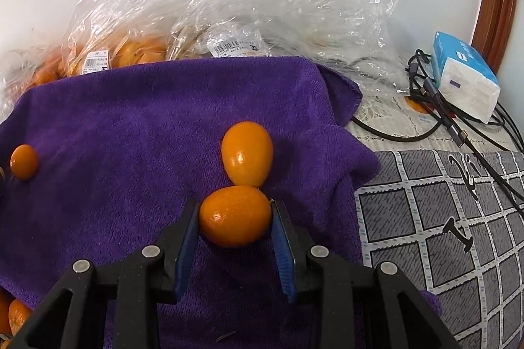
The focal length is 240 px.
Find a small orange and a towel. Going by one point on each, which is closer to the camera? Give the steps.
Small orange: pixel (235, 214), depth ≈ 10.2 cm
Towel: pixel (127, 143), depth ≈ 17.4 cm
Compare the depths: 10.2 < 17.4
Closer to the camera: small orange
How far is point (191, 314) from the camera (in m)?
0.093
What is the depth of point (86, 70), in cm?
25.0
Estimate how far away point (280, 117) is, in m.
0.177
